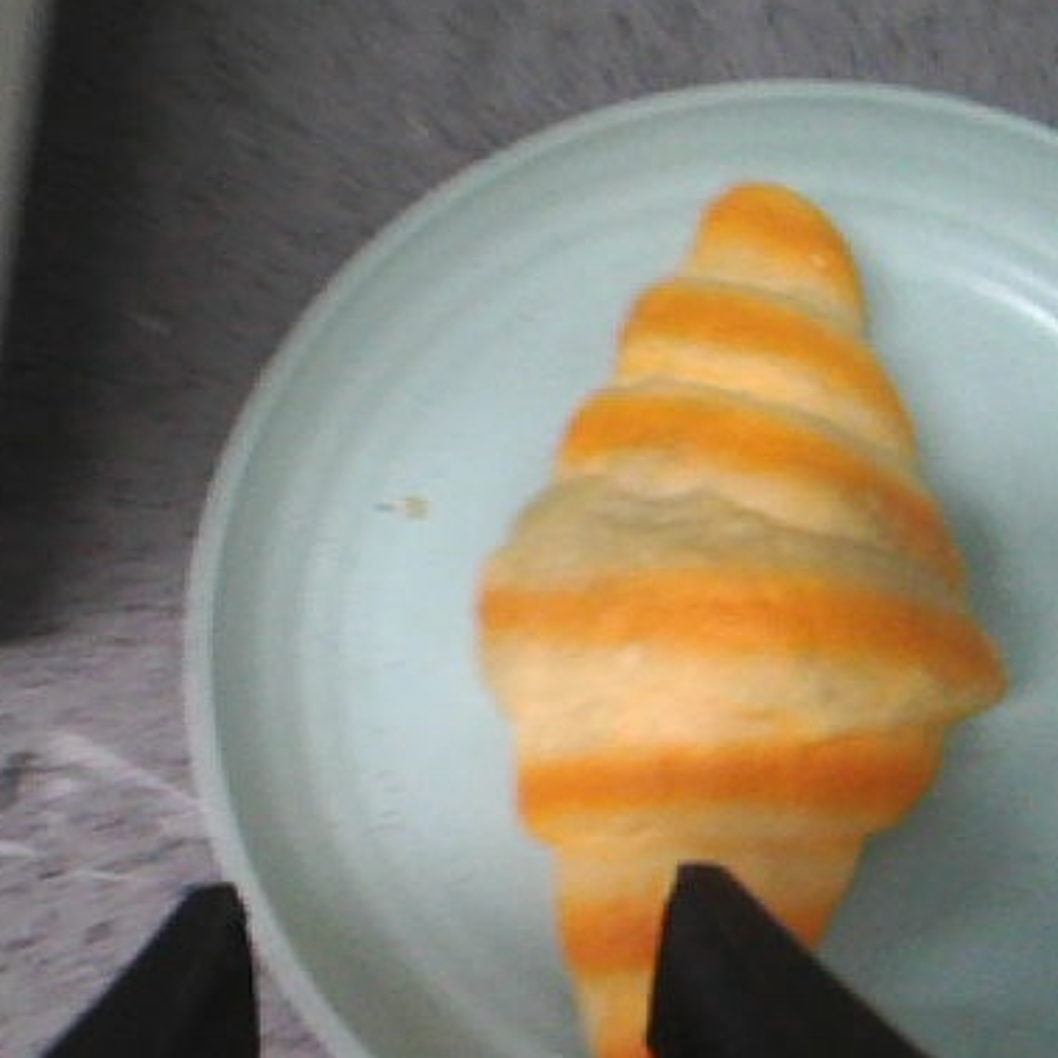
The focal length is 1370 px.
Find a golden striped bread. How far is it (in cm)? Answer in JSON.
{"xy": [734, 642], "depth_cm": 20.3}
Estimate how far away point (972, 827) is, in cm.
23.4
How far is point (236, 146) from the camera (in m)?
0.298
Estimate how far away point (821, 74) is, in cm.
28.8
